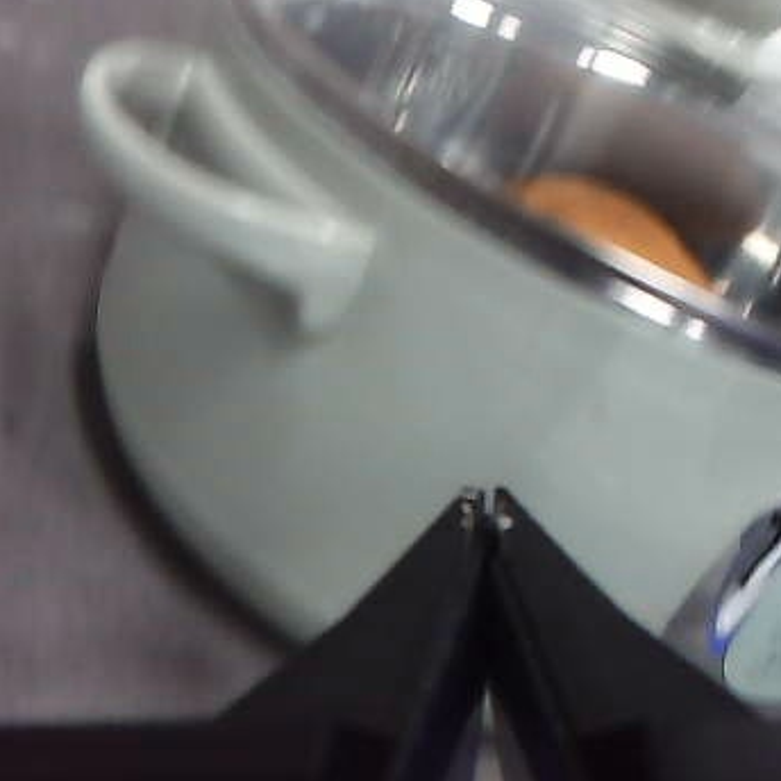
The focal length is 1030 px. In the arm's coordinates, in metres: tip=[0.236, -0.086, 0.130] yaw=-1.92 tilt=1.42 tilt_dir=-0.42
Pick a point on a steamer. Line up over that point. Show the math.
Steamer: at (425, 382)
Spot straight below the gripper: below the picture
Gap right in the picture ≈ 0.001 m
Gap up in the picture ≈ 0.072 m
Picture right, in the arm's axes = (cos(yaw), sin(yaw)) = (cos(-1.92), sin(-1.92)) = (-0.342, -0.940)
Picture up, in the arm's axes = (-sin(yaw), cos(yaw)) = (0.940, -0.342)
Move = gap right * picture right + gap up * picture up = 0.001 * (-0.342, -0.940) + 0.072 * (0.940, -0.342) = (0.067, -0.026) m
New position = tip + move = (0.236, -0.086) + (0.067, -0.026) = (0.303, -0.112) m
Distance to move = sqrt(0.067^2 + (-0.026)^2) = 0.072 m
Lined up before the move (within 0.02 m)? 0.072 >= 0.02, so no
